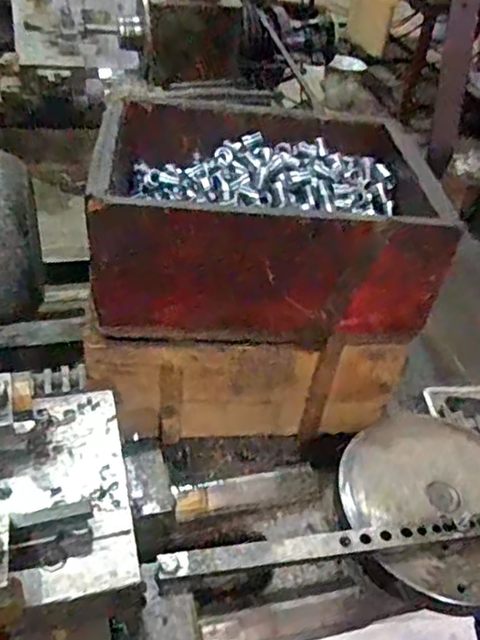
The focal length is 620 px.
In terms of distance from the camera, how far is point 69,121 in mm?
1117

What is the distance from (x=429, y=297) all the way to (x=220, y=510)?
0.990ft

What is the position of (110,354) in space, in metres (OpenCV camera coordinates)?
(-0.135, 0.036, 0.646)

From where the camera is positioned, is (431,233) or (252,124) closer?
(431,233)

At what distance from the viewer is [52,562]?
1.395 ft

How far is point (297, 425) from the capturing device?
29.87 inches

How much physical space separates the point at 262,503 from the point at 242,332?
0.598 feet

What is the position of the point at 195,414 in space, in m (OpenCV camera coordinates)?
(-0.051, 0.109, 0.710)

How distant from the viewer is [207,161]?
71.5 cm

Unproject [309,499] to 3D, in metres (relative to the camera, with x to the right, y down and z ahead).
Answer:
(0.065, 0.168, 0.572)

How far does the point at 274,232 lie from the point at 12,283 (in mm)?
284

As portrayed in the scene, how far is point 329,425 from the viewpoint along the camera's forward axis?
0.756 m

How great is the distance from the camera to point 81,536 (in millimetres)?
425

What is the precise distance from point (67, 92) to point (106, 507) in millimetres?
860

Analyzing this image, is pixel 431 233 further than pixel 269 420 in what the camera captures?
No

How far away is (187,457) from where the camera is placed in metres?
0.730

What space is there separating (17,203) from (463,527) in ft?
1.726

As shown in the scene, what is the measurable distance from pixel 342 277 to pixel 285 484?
8.10 inches

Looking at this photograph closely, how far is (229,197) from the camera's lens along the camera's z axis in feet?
2.201

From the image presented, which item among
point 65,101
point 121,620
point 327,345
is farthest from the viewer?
point 65,101

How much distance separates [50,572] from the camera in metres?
0.416

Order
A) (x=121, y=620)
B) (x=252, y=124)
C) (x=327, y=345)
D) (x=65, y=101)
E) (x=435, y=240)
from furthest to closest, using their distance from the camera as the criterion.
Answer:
1. (x=65, y=101)
2. (x=252, y=124)
3. (x=327, y=345)
4. (x=435, y=240)
5. (x=121, y=620)

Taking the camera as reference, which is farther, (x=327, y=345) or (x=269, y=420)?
(x=269, y=420)
